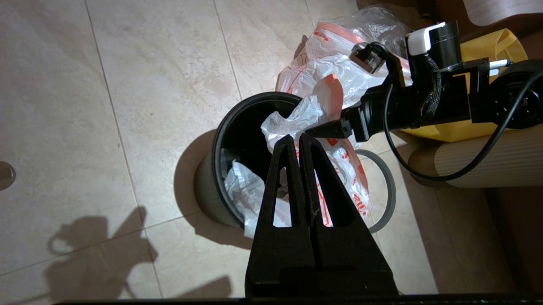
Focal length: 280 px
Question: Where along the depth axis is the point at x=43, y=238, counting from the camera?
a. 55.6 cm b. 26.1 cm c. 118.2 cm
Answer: a

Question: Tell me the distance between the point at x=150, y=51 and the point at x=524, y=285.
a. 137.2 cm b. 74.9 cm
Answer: a

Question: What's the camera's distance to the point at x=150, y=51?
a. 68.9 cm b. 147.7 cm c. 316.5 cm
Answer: a

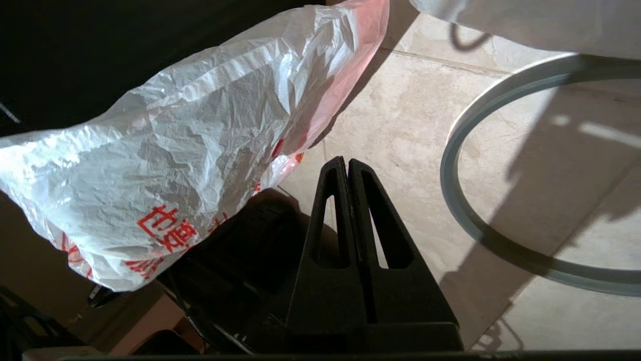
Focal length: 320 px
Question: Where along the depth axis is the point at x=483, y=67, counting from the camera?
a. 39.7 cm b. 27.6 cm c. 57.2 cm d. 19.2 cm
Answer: b

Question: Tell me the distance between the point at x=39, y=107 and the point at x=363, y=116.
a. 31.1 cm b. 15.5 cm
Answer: a

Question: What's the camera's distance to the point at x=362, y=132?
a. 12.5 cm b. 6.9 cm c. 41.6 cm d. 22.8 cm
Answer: c

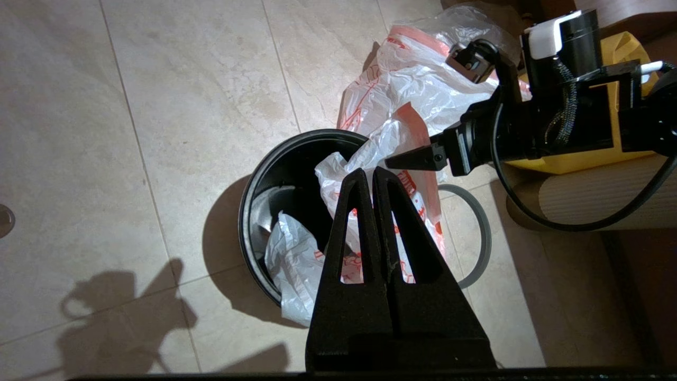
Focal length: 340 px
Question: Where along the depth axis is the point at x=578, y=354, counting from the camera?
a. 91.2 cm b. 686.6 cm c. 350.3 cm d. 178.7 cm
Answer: a

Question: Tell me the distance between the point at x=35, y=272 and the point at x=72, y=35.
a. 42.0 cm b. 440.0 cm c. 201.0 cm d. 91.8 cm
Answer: a

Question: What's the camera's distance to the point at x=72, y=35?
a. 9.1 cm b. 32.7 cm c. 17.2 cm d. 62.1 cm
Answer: d

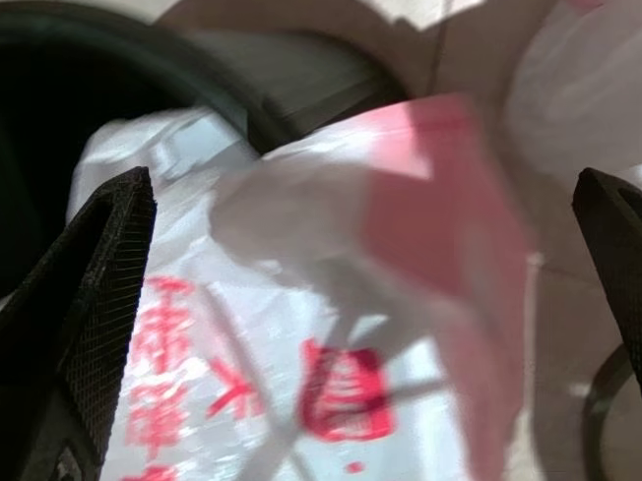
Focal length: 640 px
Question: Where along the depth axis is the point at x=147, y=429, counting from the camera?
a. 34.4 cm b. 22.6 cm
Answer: b

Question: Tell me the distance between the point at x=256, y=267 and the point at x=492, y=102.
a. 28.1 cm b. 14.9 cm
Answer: a

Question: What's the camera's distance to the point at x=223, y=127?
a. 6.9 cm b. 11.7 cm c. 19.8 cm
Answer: c

